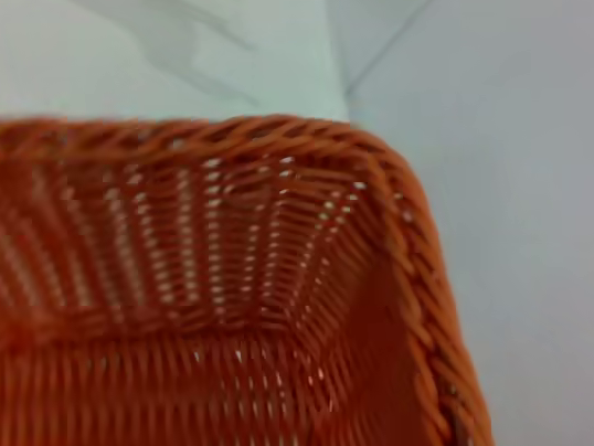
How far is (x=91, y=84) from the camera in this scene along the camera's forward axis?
0.395 metres

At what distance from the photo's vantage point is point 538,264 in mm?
357

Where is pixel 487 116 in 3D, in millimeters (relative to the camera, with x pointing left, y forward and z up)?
(-119, 421, 67)

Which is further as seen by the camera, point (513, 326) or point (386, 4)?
point (386, 4)

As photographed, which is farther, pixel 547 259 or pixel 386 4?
pixel 386 4

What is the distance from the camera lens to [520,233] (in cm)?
37.2

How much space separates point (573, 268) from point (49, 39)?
1.041 feet

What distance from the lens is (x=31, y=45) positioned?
0.382 m

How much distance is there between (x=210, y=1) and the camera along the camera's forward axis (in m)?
0.520

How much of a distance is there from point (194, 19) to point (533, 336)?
1.060 feet

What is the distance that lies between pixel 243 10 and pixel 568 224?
0.318 meters

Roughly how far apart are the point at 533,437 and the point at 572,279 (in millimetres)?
79

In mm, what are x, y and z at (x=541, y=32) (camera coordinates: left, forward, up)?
(-147, 407, 115)

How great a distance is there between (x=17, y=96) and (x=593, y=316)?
313mm

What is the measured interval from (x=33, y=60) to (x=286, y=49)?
0.227 metres

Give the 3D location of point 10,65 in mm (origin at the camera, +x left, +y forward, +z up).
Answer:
(157, 366, 86)

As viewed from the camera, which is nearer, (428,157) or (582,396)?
(582,396)

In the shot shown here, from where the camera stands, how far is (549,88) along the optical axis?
389mm

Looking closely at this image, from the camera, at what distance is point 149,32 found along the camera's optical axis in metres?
0.453

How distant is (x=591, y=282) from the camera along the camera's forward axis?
329 millimetres

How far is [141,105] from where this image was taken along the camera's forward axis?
1.348 ft
